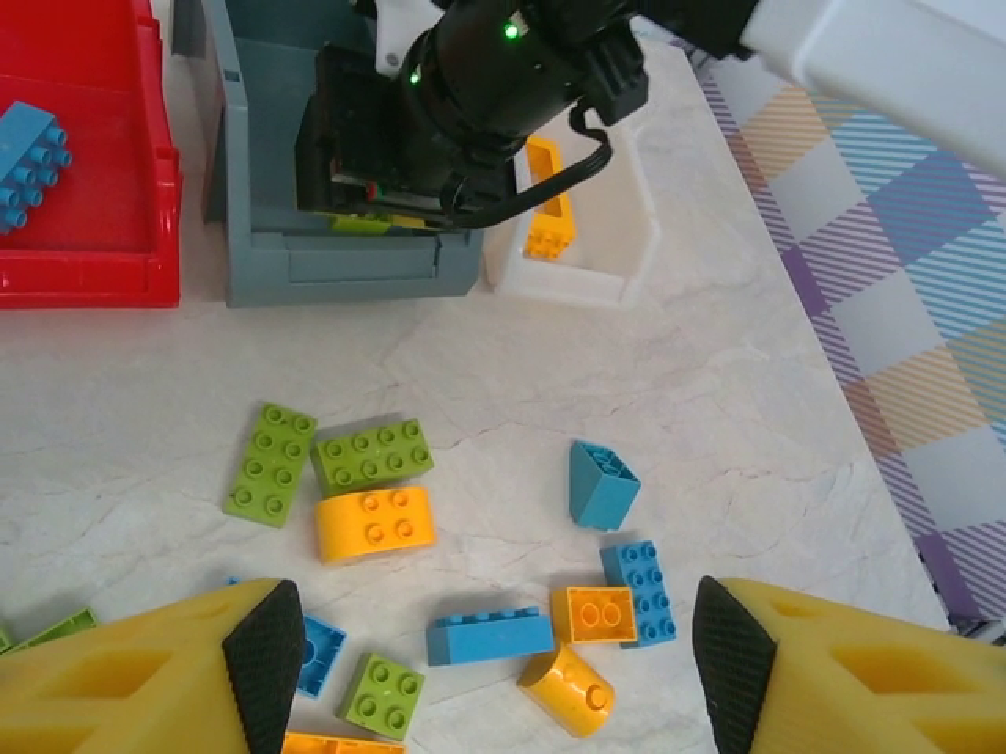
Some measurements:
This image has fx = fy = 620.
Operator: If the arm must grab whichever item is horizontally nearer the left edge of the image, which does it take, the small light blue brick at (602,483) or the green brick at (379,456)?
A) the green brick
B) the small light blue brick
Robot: A
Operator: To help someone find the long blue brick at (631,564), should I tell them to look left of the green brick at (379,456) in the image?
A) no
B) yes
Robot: A
